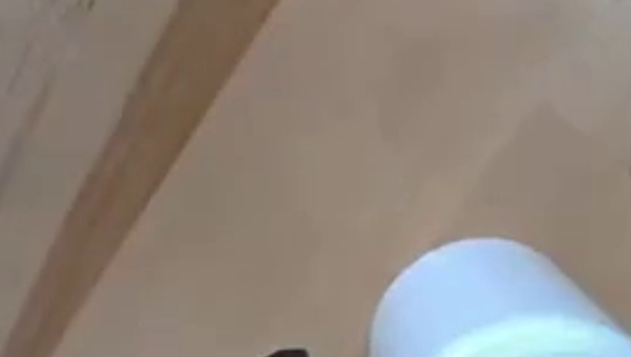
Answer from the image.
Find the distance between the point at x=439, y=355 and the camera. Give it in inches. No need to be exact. 3 in
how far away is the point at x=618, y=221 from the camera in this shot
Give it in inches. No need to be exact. 5 in
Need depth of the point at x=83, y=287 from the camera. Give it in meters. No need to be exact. 0.14 m
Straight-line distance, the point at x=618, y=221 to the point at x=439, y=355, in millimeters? 62 mm
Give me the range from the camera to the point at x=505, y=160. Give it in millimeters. 131 mm
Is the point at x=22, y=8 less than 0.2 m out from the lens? yes
